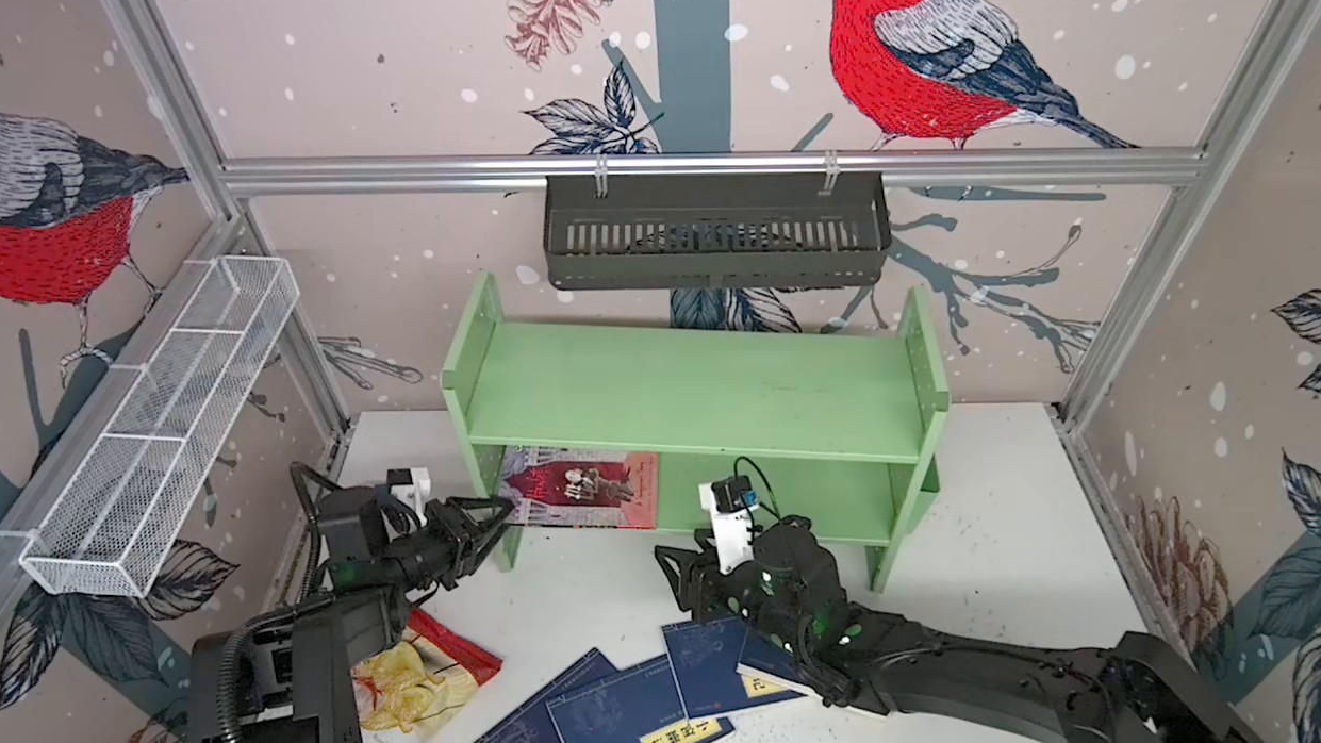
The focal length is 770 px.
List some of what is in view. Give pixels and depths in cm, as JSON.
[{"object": "white wire mesh tray", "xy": [132, 481], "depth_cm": 74.4}, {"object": "black hanging slotted basket", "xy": [603, 229], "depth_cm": 95.3}]
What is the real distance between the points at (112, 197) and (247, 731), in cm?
62.6
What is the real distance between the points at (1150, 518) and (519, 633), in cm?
87.5
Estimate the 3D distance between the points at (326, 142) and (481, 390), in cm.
36.7
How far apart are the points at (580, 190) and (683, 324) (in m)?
0.286
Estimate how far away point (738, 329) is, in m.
1.170
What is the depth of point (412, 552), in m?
0.820
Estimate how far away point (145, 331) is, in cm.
81.9
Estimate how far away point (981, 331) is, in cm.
115.9
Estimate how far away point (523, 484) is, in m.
0.967
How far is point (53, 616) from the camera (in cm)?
71.8
